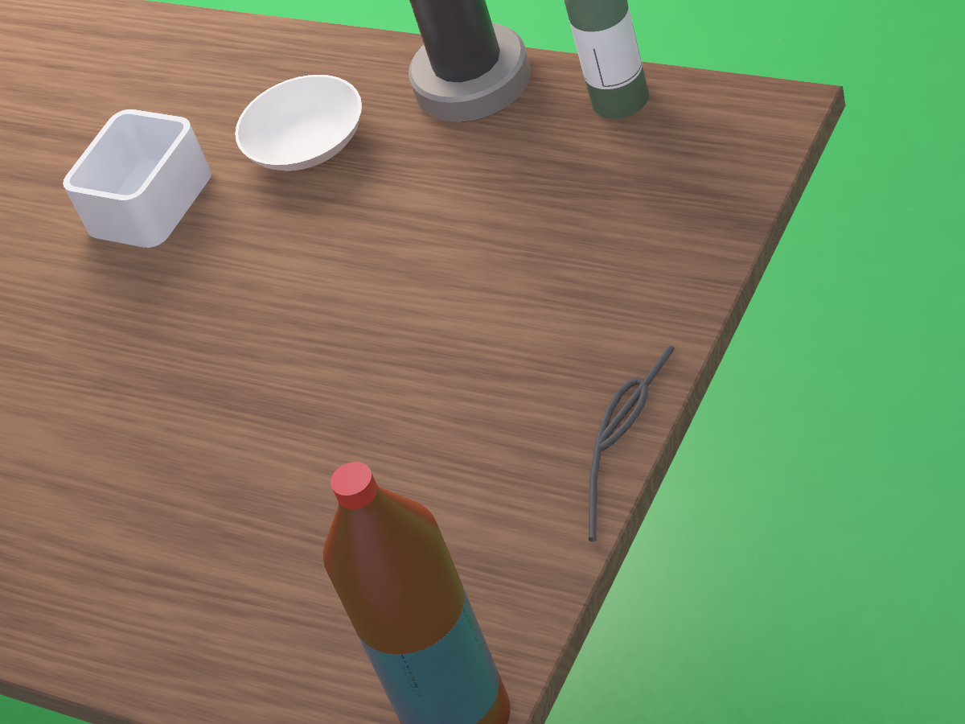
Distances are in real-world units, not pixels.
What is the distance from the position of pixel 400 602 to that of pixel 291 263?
2.185 ft

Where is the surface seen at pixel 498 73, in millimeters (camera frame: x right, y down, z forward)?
(17, -298, 2184)

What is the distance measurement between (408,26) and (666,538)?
114.9 cm

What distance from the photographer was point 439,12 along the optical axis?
2.122 meters

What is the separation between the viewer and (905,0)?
3.135 m

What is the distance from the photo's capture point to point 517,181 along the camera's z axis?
212.0 centimetres

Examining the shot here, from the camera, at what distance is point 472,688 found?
1.628m

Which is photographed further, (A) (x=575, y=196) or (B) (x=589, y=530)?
(A) (x=575, y=196)

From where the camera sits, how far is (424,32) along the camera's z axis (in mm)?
2159

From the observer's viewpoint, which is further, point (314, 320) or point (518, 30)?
point (518, 30)

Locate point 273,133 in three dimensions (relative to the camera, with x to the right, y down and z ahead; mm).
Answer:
(-223, -243, 2251)

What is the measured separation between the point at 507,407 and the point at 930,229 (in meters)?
1.085

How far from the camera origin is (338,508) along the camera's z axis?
4.951 feet

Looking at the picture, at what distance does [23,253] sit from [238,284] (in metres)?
0.266

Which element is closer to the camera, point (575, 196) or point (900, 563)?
point (575, 196)

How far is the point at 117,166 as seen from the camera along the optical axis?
224.8cm

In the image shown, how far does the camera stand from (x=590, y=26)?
2061mm
